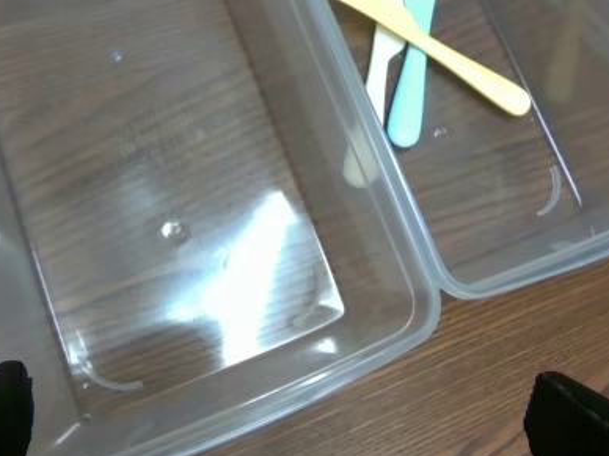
Between the surface at <63, 115> and the surface at <553, 127>, the one closer to the camera is the surface at <63, 115>.
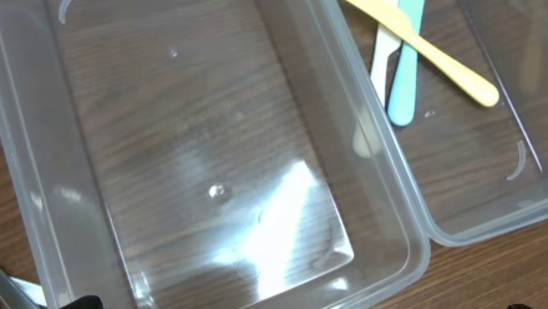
Between the surface at <446, 132> and the surface at <45, 275>, the one closer to the camera is the surface at <45, 275>.
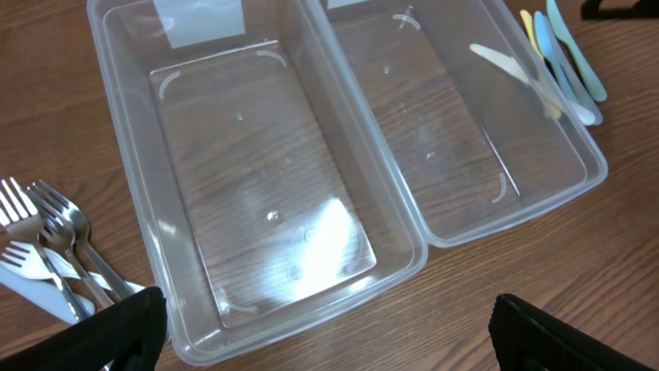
Between the surface at <214, 173> and the surface at <616, 70>, the one closer to the camera is the surface at <214, 173>.
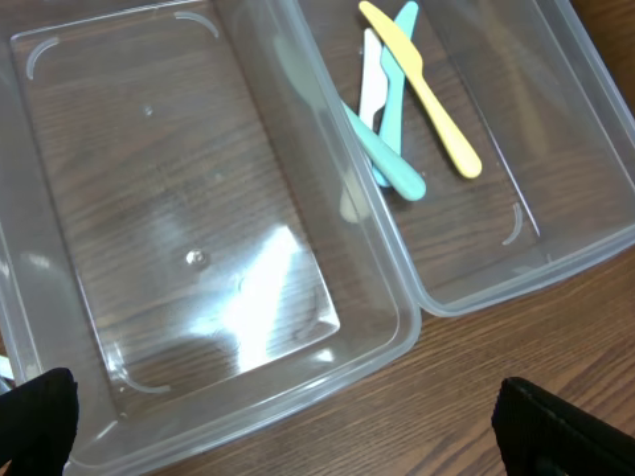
Between the surface at <410, 58> and the surface at <114, 99>, the one closer to the camera is the surface at <114, 99>.
